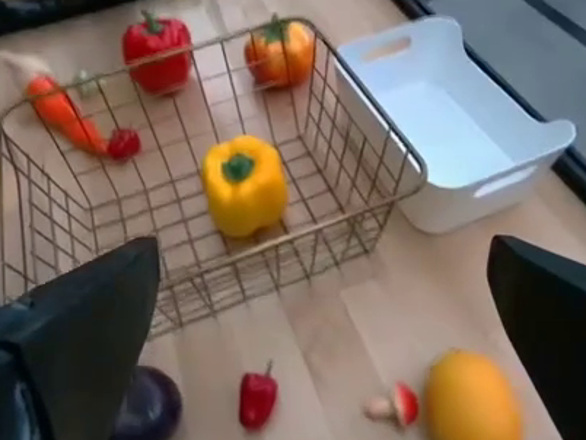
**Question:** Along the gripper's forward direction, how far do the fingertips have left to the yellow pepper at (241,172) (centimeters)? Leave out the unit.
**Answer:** 27.1

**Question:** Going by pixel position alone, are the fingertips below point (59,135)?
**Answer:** yes

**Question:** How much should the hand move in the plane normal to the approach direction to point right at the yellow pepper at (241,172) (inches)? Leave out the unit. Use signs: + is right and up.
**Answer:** [-1.7, -2.7]

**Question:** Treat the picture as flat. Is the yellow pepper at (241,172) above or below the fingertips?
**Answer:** above

